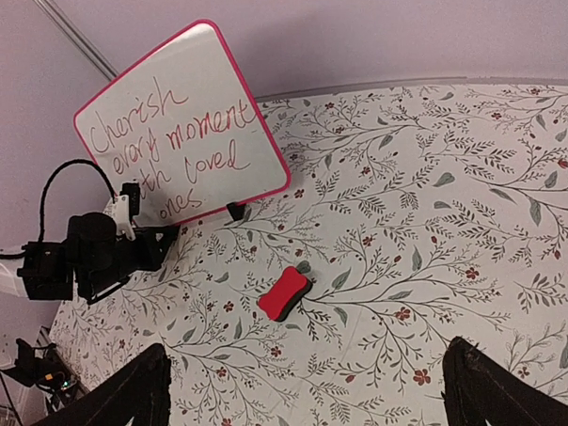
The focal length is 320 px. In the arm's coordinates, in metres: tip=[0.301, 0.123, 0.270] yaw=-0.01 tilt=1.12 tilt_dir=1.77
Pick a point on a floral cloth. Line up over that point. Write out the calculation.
Floral cloth: at (439, 210)
Where the gripper would land: (410, 383)
Offset right in the picture ≈ 0.071 m
Offset up in the picture ≈ 0.199 m
Picture right, in the arm's axes = (cos(yaw), sin(yaw)) = (cos(-0.01), sin(-0.01)) = (1.000, -0.010)
Picture up, in the arm's axes = (-sin(yaw), cos(yaw)) = (0.010, 1.000)
Move = offset right · picture right + offset up · picture up = 0.071 · (1.000, -0.010) + 0.199 · (0.010, 1.000) = (0.073, 0.198) m
Goal = tip + move = (0.301, 0.123) + (0.073, 0.198) = (0.374, 0.321) m
Distance to move = √(0.073² + 0.198²) = 0.211 m
Lined up before moving (within 0.02 m)? 0.211 ≥ 0.02, so no
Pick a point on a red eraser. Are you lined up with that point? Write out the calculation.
Red eraser: at (291, 287)
Where the gripper would land: (410, 383)
Offset right in the picture ≈ -0.126 m
Offset up in the picture ≈ 0.131 m
Picture right, in the arm's axes = (cos(yaw), sin(yaw)) = (cos(-0.01), sin(-0.01)) = (1.000, -0.010)
Picture up, in the arm's axes = (-sin(yaw), cos(yaw)) = (0.010, 1.000)
Move = offset right · picture right + offset up · picture up = -0.126 · (1.000, -0.010) + 0.131 · (0.010, 1.000) = (-0.125, 0.132) m
Goal = tip + move = (0.301, 0.123) + (-0.125, 0.132) = (0.176, 0.255) m
Distance to move = √((-0.125)² + 0.132²) = 0.182 m
Lined up (within 0.02 m)? 0.182 ≥ 0.02, so no
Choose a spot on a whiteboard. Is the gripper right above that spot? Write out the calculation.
Whiteboard: at (179, 127)
Where the gripper would land: (410, 383)
Offset right in the picture ≈ -0.245 m
Offset up in the picture ≈ 0.346 m
Picture right, in the arm's axes = (cos(yaw), sin(yaw)) = (cos(-0.01), sin(-0.01)) = (1.000, -0.010)
Picture up, in the arm's axes = (-sin(yaw), cos(yaw)) = (0.010, 1.000)
Move = offset right · picture right + offset up · picture up = -0.245 · (1.000, -0.010) + 0.346 · (0.010, 1.000) = (-0.242, 0.348) m
Goal = tip + move = (0.301, 0.123) + (-0.242, 0.348) = (0.059, 0.471) m
Distance to move = √((-0.242)² + 0.348²) = 0.424 m
Lined up (within 0.02 m)? 0.424 ≥ 0.02, so no
